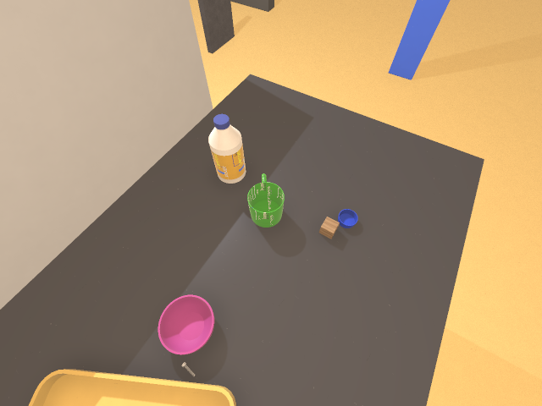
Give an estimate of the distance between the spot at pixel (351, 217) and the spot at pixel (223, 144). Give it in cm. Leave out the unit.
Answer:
31.0
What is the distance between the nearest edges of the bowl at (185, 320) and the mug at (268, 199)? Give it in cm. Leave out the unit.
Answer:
18.1
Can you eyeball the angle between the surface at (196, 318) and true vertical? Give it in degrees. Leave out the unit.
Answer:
88
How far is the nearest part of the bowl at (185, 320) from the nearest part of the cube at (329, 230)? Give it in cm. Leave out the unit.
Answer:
25.6
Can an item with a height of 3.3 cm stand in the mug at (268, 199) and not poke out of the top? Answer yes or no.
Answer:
yes
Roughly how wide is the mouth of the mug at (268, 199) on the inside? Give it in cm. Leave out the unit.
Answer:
7.1
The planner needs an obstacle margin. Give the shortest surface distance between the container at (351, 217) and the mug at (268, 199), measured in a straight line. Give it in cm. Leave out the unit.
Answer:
11.9
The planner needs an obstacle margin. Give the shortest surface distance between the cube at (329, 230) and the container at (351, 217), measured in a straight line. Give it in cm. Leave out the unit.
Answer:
0.9
